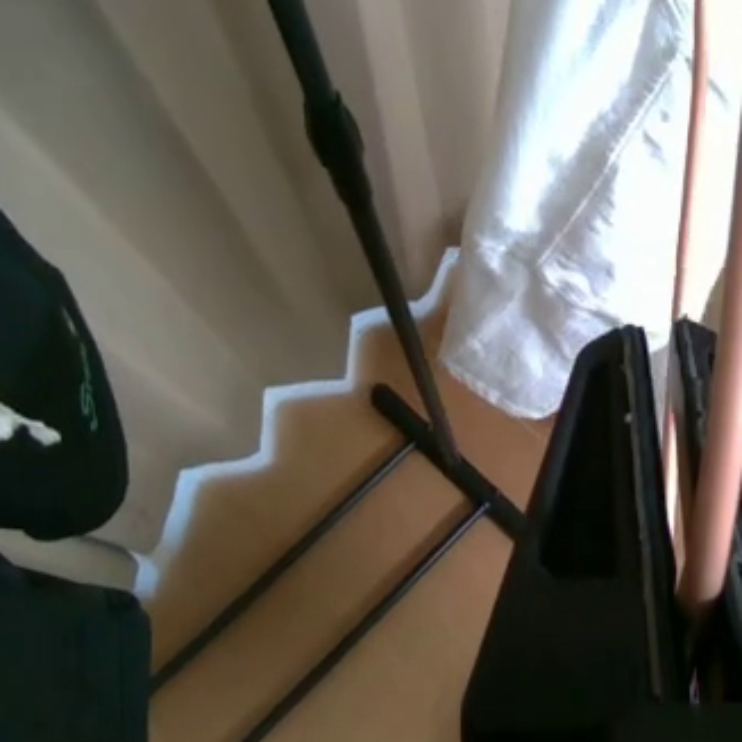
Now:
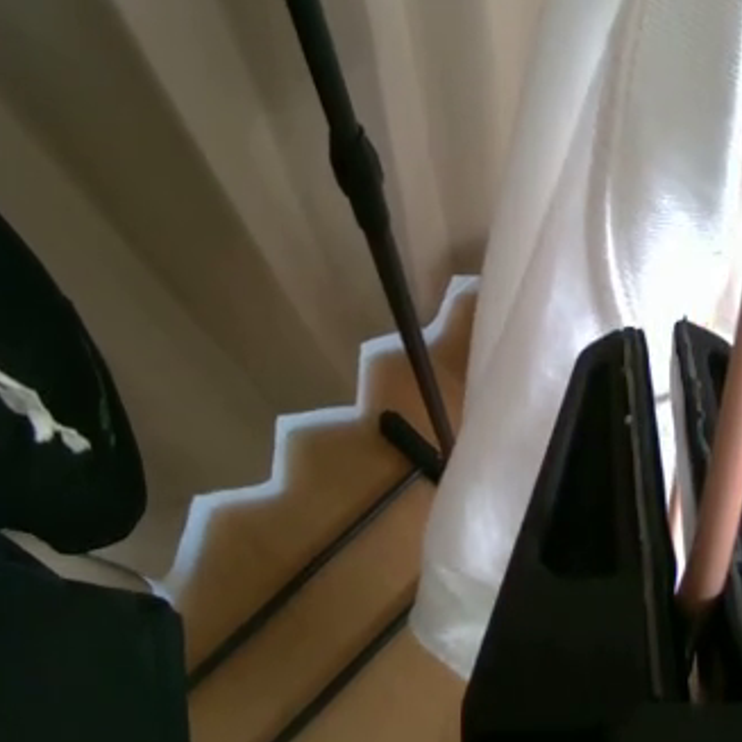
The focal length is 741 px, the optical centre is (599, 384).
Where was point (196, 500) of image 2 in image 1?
[182, 474]
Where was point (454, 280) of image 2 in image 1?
[448, 252]
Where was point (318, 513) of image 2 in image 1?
[310, 487]
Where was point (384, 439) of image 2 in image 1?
[376, 411]
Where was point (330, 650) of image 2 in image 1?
[323, 624]
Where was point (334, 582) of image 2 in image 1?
[327, 556]
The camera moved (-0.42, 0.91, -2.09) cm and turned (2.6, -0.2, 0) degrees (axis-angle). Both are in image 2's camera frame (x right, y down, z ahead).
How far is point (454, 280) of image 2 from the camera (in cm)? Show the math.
In image 1: (448, 252)
Lens distortion: small
Without the rotation = (448, 252) rotated by (-2.6, 0.2, 0) degrees = (452, 287)
Shift in y = 287 - 280 = 7 px, too small to triangulate
Estimated depth: about 131.7 cm
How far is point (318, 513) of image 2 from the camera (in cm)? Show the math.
In image 1: (310, 487)
Lens distortion: small
Without the rotation = (310, 487) rotated by (-2.6, 0.2, 0) degrees = (311, 521)
Shift in y = 521 - 513 = 8 px, too small to triangulate
Estimated depth: about 126.0 cm
